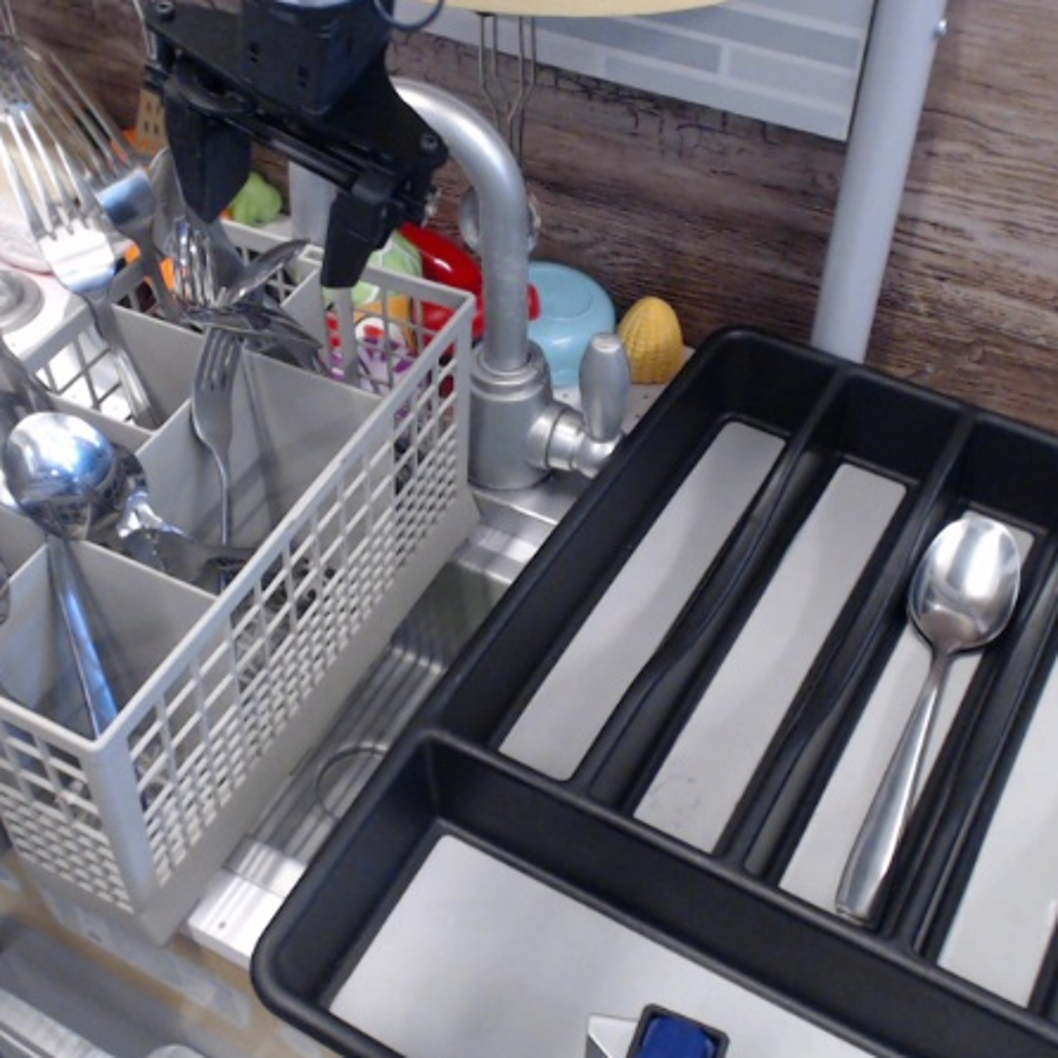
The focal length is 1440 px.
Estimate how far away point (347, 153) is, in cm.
44.8
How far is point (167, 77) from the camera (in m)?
0.451
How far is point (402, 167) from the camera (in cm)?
44.3
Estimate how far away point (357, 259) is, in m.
0.462
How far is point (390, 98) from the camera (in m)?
0.438
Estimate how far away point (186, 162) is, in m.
0.463
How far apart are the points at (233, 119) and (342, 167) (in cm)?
3.9
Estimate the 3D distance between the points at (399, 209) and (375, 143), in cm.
2.7
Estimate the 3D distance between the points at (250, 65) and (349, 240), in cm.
6.2
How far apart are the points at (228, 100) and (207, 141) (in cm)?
1.5
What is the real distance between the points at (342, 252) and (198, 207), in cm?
5.6
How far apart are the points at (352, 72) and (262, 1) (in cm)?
4.9
